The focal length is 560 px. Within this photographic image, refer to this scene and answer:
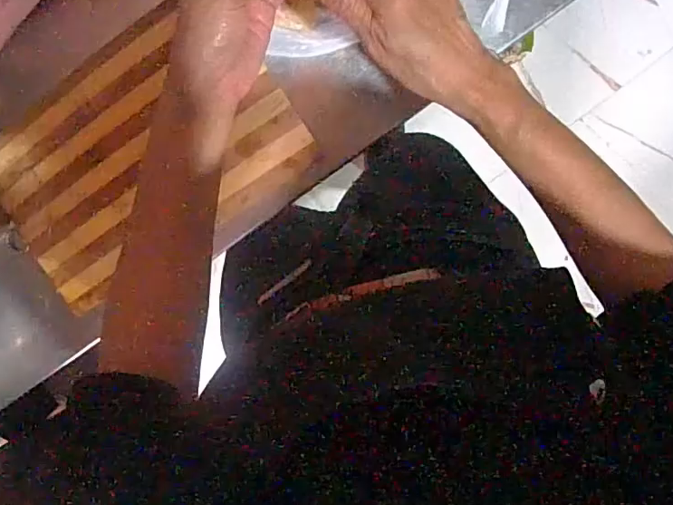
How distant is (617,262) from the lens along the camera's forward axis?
0.35 meters

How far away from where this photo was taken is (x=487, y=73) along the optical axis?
321 mm

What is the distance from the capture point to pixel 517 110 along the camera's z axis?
0.32m

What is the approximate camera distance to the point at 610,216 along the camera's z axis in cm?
33.6

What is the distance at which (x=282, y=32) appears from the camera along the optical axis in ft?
1.50

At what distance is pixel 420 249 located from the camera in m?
0.56

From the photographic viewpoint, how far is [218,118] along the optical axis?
1.106ft

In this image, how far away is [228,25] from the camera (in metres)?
0.31

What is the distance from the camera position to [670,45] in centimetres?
134.5
